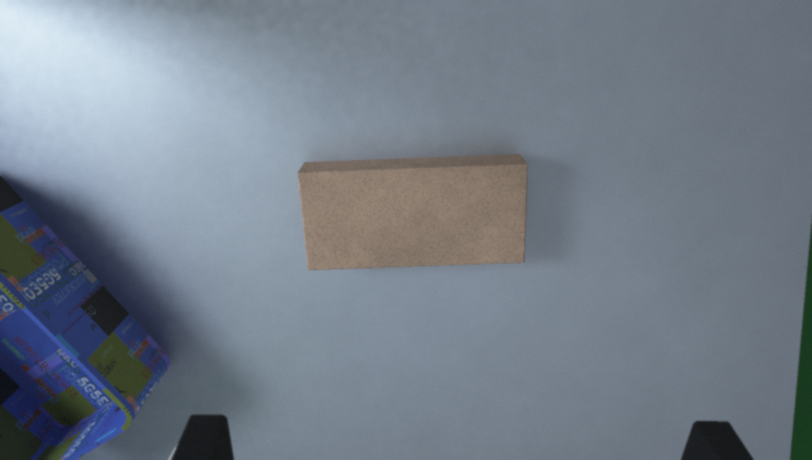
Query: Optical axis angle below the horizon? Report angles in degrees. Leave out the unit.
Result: 70
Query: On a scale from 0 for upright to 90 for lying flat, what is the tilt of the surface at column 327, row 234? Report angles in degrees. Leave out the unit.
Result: 90
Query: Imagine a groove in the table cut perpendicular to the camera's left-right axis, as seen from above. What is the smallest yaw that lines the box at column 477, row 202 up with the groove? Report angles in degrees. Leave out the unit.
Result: 88
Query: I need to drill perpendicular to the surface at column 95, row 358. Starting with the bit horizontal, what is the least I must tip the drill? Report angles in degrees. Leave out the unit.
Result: 0
